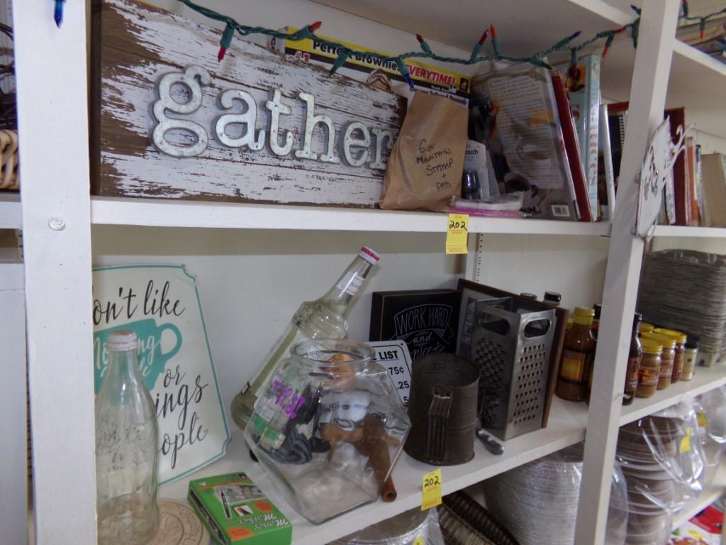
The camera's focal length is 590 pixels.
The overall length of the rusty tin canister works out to 0.162 metres.
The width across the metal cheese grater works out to 0.122 metres.
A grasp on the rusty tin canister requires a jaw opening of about 0.098 metres.
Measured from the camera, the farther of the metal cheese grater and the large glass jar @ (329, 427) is the metal cheese grater.
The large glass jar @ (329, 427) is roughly 0.210 metres across.
